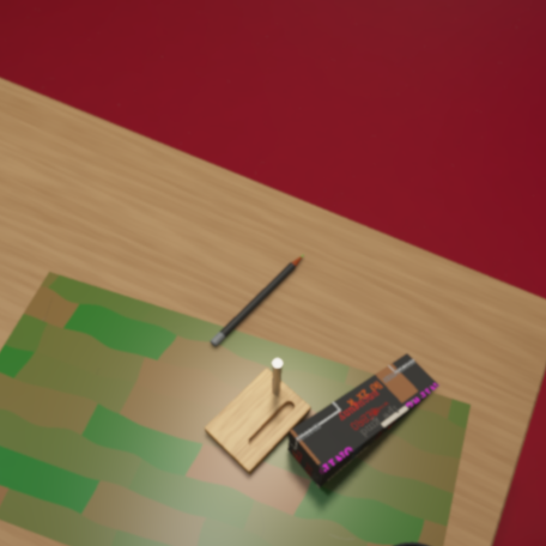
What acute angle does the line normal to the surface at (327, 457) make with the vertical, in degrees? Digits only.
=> 20
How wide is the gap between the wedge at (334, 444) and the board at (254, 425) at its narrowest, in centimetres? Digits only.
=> 0.9
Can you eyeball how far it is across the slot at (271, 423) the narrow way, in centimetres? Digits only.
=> 1.1
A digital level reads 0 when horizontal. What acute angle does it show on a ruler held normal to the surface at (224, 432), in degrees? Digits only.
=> 90
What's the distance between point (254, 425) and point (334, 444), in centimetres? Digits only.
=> 8.1
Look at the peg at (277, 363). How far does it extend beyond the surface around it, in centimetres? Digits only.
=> 6.4
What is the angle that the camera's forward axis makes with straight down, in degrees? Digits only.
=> 32
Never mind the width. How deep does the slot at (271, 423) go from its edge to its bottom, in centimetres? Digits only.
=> 1.0
